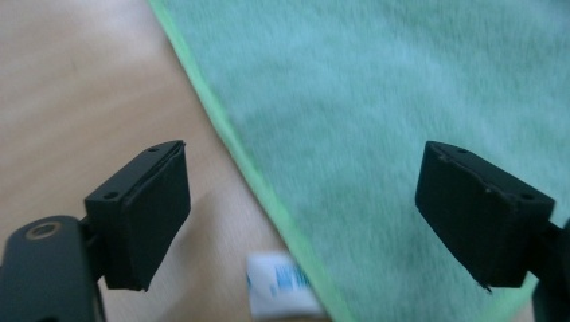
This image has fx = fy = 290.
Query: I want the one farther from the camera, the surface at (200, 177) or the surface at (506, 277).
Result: surface at (200, 177)
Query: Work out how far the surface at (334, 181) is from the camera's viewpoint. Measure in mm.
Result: 124
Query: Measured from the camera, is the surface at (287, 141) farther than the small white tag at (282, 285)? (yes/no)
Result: Yes
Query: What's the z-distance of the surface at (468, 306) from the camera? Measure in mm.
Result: 105
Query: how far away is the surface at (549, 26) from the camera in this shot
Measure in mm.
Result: 164
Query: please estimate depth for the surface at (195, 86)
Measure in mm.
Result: 142
